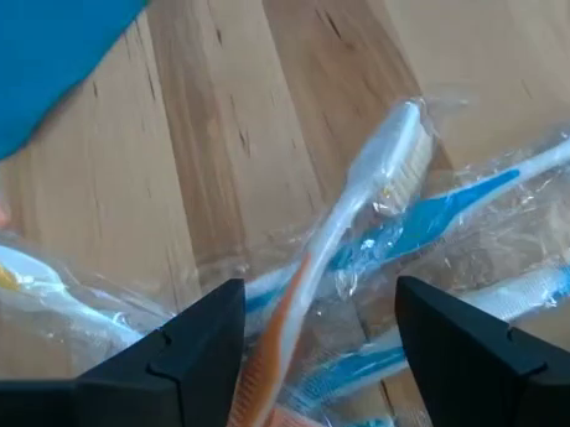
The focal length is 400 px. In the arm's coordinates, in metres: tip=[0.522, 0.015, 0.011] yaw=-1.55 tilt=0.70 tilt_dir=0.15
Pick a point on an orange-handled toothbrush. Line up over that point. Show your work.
Orange-handled toothbrush: pixel (350, 217)
Where the gripper would land: (328, 290)
Gap right in the image ≈ 0.006 m
Gap up in the image ≈ 0.018 m
Image right, in the arm's axes = (cos(yaw), sin(yaw)) = (cos(-1.55), sin(-1.55)) = (0.021, -1.000)
Image up, in the arm's axes = (-sin(yaw), cos(yaw)) = (1.000, 0.021)
Move = gap right × image right + gap up × image up = 0.006 × (0.021, -1.000) + 0.018 × (1.000, 0.021) = (0.018, -0.006) m
New position = tip + move = (0.522, 0.015) + (0.018, -0.006) = (0.540, 0.009) m
Distance to move = √(0.018² + (-0.006)²) = 0.019 m
Lined up before the move (within 0.02 m)? 0.019 < 0.02, so yes
